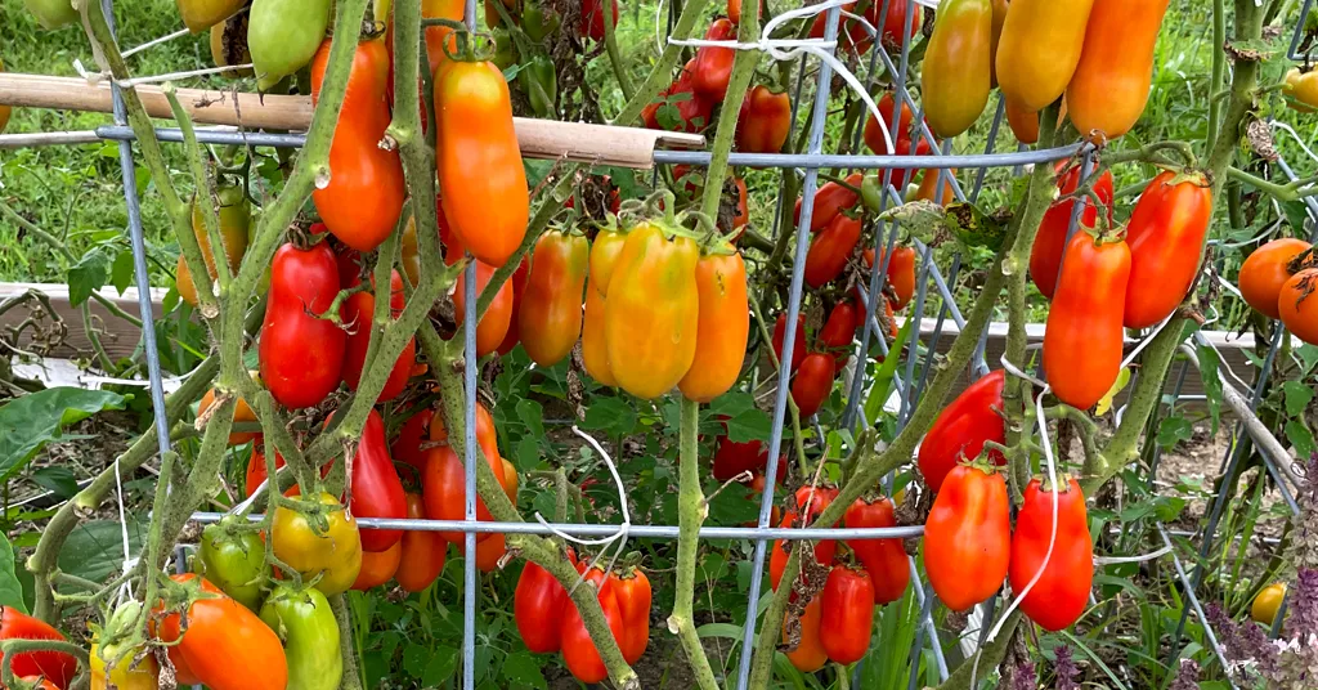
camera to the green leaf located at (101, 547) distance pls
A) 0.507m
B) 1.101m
B) 1.101m

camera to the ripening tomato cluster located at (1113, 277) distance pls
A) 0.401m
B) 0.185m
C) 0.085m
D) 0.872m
D) 0.872m

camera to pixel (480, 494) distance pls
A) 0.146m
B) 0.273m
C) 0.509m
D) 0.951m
D) 0.951m

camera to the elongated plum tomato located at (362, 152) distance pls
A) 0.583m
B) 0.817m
B) 0.817m

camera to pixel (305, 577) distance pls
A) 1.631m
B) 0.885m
B) 0.885m

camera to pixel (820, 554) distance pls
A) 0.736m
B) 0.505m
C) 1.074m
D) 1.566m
C) 1.074m

